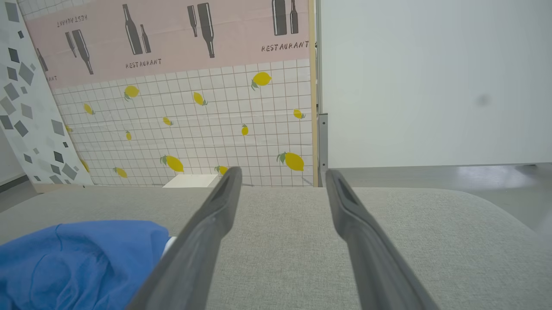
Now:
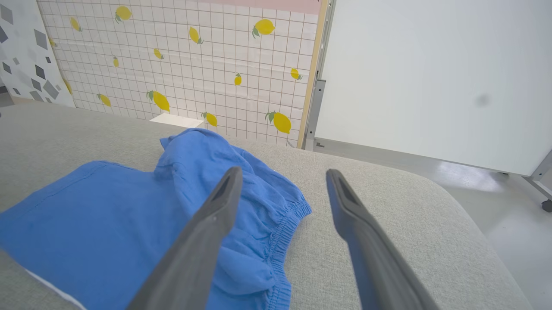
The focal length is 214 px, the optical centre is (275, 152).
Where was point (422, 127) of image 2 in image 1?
[433, 137]
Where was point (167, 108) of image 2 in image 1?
[181, 169]
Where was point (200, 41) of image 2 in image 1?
[204, 103]
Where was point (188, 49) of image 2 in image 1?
[194, 112]
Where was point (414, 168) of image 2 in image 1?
[437, 179]
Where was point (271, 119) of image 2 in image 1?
[282, 160]
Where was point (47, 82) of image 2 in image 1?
[65, 165]
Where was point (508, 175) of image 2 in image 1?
[535, 165]
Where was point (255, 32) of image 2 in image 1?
[254, 85]
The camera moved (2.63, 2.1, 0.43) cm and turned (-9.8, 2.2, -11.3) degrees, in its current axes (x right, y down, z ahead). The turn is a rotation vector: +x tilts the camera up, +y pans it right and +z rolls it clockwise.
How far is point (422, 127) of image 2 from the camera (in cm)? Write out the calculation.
In image 1: (433, 137)
Lens distortion: small
With the camera's turn undone = (433, 137) rotated by (9.8, -2.2, 11.3) degrees = (426, 131)
Parallax in x = 426 - 422 = 4 px, too small to triangulate
Estimated depth ~ 98.6 cm
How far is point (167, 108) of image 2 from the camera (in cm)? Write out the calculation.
In image 1: (181, 169)
Lens distortion: small
With the camera's turn undone = (181, 169) rotated by (9.8, -2.2, 11.3) degrees = (172, 112)
Parallax in x = 172 - 167 = 5 px, too small to triangulate
Estimated depth ~ 103.6 cm
